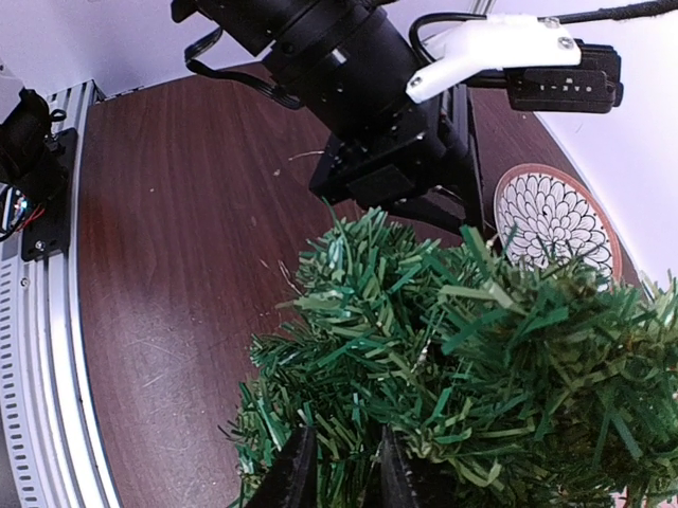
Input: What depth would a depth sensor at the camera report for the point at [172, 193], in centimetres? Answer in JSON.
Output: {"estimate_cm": 37.2}
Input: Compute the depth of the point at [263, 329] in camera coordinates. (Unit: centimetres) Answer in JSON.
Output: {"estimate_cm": 32.3}
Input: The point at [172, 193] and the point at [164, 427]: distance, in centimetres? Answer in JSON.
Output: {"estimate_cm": 24.9}
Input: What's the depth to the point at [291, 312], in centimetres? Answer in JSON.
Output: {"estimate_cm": 33.4}
